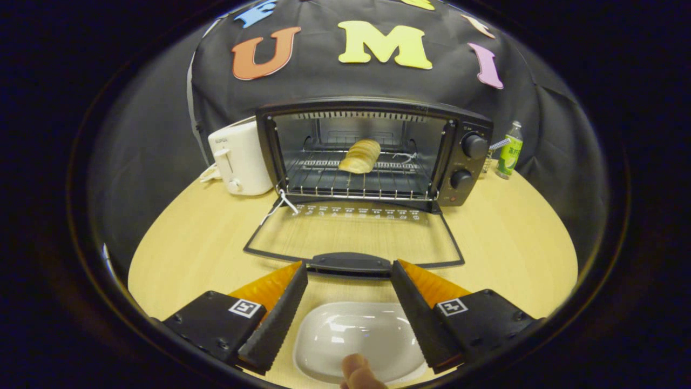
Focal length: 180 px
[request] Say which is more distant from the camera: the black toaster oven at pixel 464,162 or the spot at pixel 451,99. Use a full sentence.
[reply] Out of the black toaster oven at pixel 464,162 and the spot at pixel 451,99, the one further from the camera is the spot at pixel 451,99.
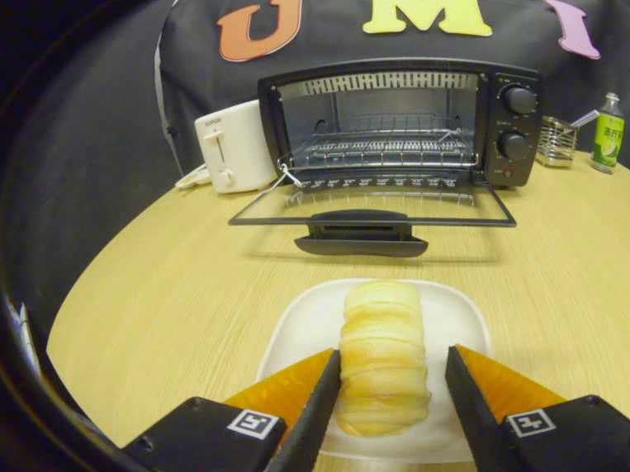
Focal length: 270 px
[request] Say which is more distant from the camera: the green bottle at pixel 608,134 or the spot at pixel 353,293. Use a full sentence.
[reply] Out of the green bottle at pixel 608,134 and the spot at pixel 353,293, the one further from the camera is the green bottle at pixel 608,134.
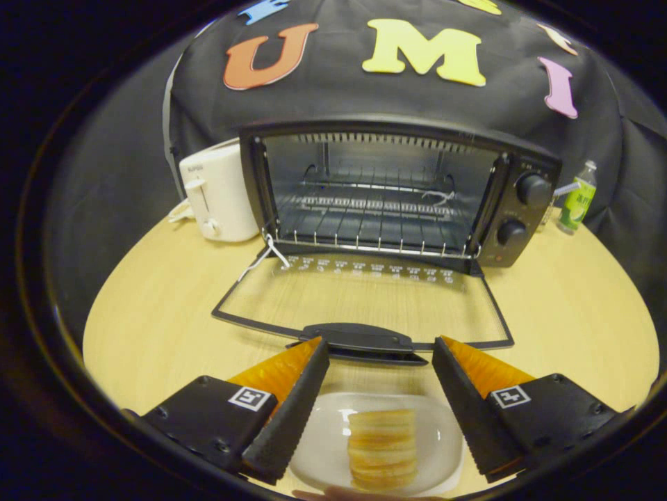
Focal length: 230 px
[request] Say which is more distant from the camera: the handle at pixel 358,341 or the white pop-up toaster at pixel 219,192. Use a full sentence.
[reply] Out of the handle at pixel 358,341 and the white pop-up toaster at pixel 219,192, the one further from the camera is the white pop-up toaster.
